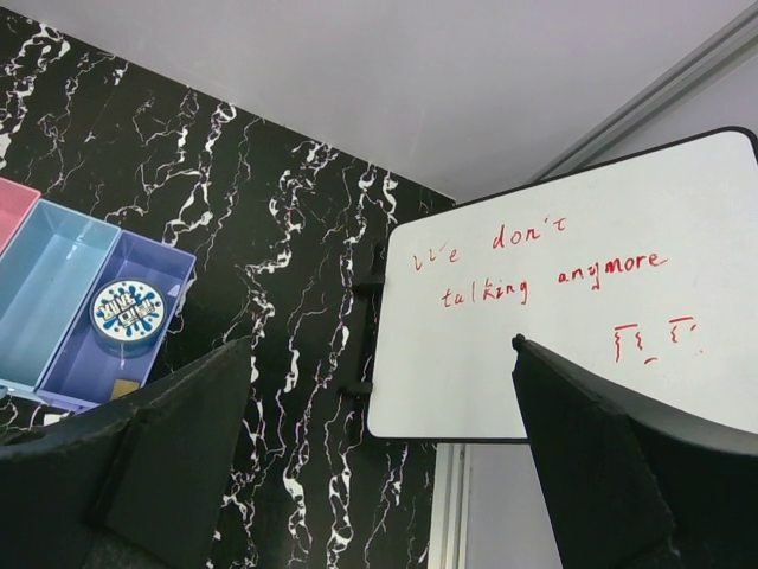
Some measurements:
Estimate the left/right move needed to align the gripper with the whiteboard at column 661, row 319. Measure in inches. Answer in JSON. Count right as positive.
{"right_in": 9.7}
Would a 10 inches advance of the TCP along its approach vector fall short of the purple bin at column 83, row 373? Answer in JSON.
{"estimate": false}
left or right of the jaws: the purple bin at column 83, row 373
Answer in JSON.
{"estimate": "left"}
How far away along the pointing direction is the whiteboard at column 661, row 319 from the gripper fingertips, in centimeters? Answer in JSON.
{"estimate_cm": 15.9}
